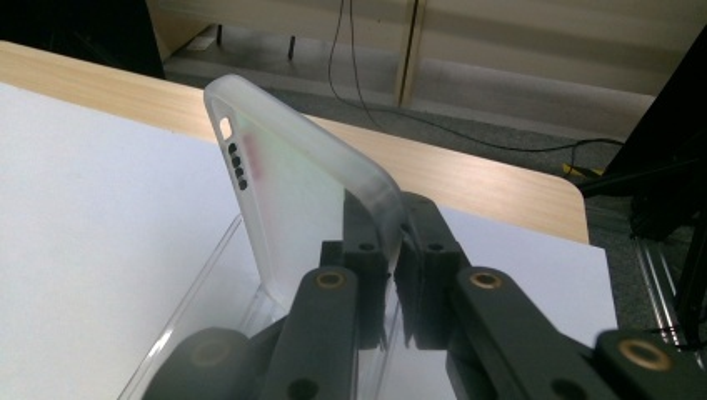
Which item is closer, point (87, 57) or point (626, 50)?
point (626, 50)

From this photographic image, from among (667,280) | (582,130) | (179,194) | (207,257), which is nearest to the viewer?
(207,257)

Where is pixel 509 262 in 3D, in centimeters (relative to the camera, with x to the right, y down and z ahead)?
(12.0, 4.9, 27.6)

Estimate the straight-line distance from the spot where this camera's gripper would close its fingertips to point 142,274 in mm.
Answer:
220

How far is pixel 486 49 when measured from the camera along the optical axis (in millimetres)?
1286

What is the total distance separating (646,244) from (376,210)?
1449 mm

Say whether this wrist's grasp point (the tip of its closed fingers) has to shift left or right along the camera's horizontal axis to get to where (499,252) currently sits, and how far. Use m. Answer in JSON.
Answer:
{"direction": "right", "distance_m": 0.106}

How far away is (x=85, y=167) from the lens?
32.4 cm

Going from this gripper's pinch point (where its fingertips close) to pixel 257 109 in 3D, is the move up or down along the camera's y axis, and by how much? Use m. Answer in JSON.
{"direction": "up", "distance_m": 0.030}

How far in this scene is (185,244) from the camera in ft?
0.904

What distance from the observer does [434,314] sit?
0.069 meters

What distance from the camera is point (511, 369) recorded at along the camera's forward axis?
4.5 centimetres

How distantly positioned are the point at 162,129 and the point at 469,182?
313 mm

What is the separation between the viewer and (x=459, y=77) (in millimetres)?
1783

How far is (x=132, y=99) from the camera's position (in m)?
0.433

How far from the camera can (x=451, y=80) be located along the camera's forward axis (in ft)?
5.774

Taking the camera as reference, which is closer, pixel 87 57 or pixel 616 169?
pixel 616 169

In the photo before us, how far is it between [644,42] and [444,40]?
620mm

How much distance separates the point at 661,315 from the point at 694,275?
0.519 ft

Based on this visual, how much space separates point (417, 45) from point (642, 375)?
1.438 m

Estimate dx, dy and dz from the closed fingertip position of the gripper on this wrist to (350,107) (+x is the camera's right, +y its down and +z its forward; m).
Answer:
(-0.017, -0.412, 1.490)

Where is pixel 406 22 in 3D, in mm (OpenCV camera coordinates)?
(189, -629, 1283)

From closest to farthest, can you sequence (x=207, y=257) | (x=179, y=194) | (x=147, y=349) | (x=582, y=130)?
(x=147, y=349)
(x=207, y=257)
(x=179, y=194)
(x=582, y=130)

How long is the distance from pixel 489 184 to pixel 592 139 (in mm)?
1467

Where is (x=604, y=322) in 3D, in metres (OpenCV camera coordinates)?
(0.173, 0.085, 0.247)

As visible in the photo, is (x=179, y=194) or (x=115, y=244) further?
(x=179, y=194)

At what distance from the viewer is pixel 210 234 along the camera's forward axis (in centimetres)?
28.2
